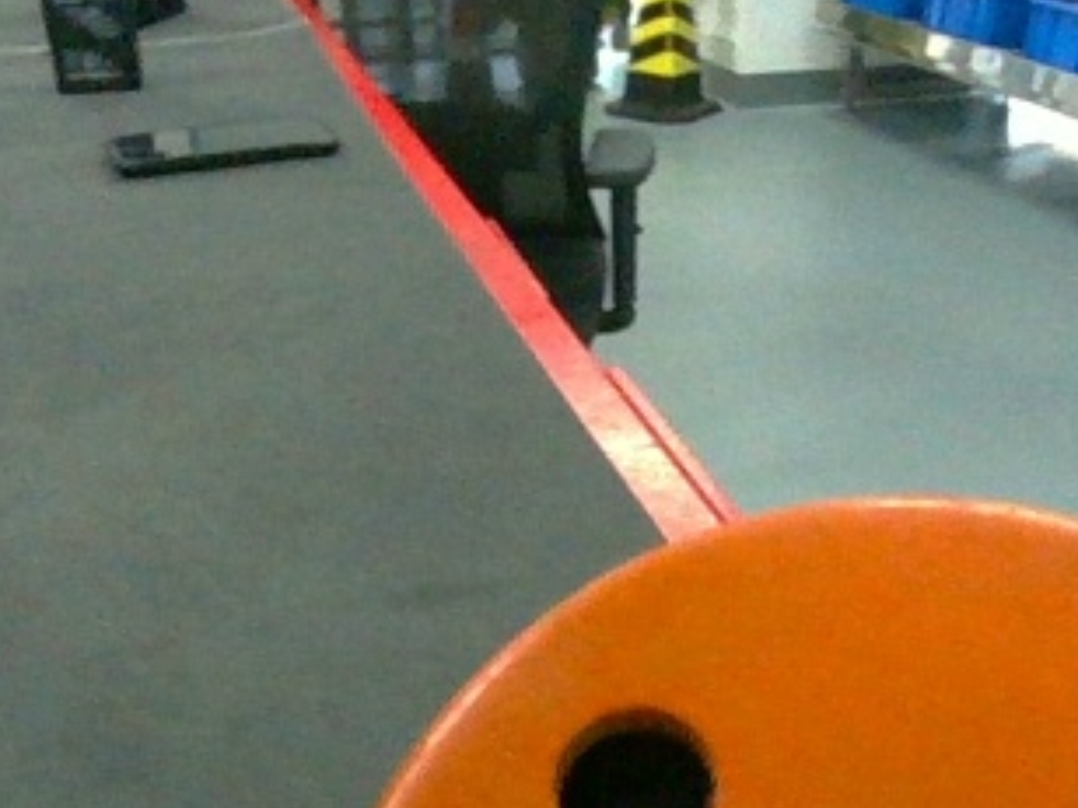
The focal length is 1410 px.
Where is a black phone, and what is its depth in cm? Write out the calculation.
Location: (246, 141)
Endpoints: (110, 157), (329, 132)
Apparent span = √((329 - 110)² + (157 - 132)²) = 220 px
True span ≈ 16.3 cm
Depth = focal length · true span / apparent span = 1410 · 16.3 / 220 = 104.5 cm
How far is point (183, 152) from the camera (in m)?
1.04
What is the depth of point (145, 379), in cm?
71.9
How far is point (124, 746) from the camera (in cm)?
45.6
